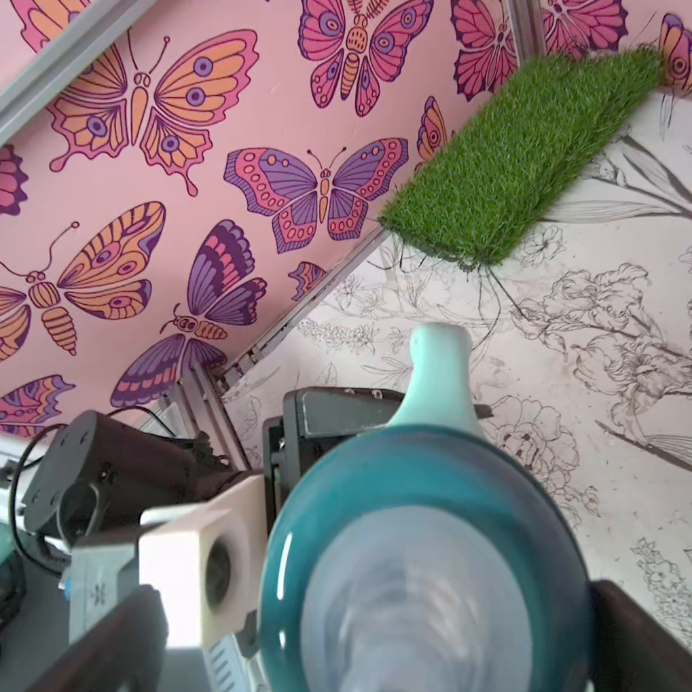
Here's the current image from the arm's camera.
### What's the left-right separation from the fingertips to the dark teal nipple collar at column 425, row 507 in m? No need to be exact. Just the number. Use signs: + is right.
+0.01

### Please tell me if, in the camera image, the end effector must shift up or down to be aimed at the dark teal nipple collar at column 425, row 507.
up

